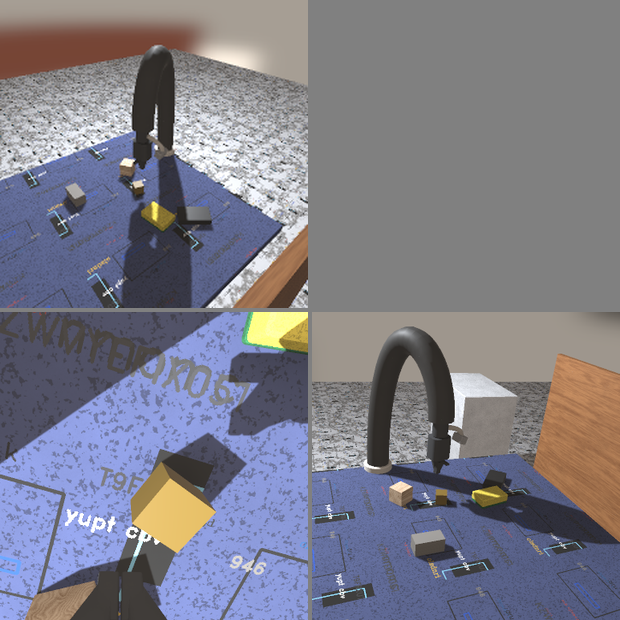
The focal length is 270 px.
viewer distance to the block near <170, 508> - 0.145 m
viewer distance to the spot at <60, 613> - 0.165 m
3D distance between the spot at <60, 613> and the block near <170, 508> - 0.102 m
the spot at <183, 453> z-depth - 0.171 m
